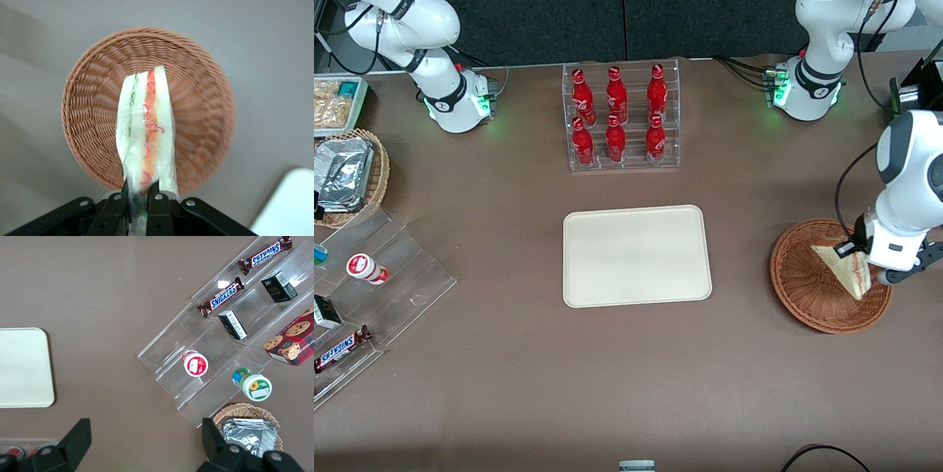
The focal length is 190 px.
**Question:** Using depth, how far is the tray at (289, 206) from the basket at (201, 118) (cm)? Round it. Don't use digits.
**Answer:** twenty-five centimetres

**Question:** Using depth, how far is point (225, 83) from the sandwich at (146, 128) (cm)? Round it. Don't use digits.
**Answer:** eighteen centimetres

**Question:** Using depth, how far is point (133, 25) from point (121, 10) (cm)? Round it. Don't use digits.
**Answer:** three centimetres

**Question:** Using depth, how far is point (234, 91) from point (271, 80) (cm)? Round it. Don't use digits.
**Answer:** seven centimetres

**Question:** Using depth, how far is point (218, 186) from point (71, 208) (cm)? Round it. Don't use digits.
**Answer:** thirty-four centimetres

